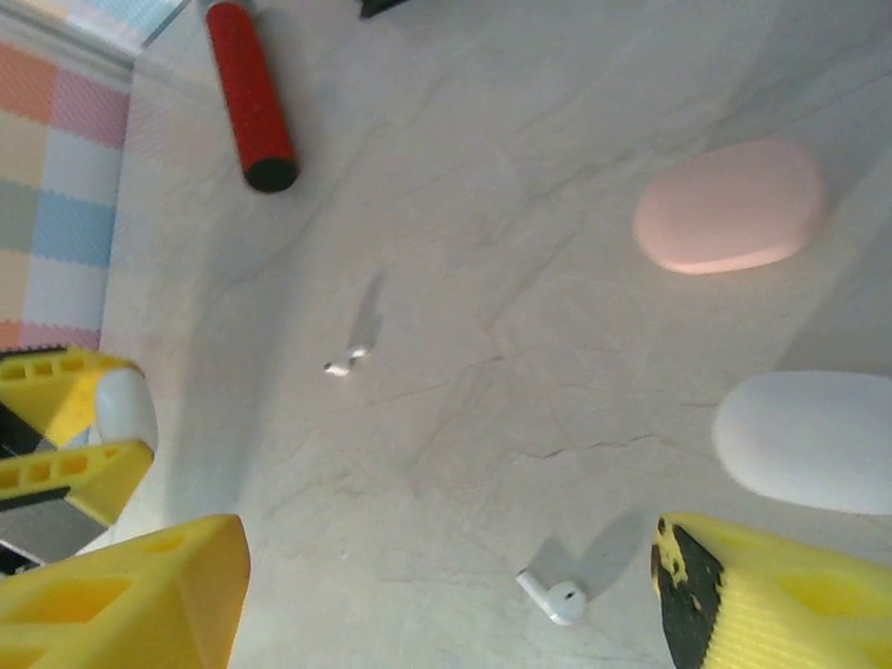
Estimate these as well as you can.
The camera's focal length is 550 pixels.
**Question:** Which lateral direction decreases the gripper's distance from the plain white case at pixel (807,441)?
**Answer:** right

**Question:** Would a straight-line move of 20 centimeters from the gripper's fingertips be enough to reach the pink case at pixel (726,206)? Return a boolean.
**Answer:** True

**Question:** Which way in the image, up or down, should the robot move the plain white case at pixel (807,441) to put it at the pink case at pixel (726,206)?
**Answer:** up

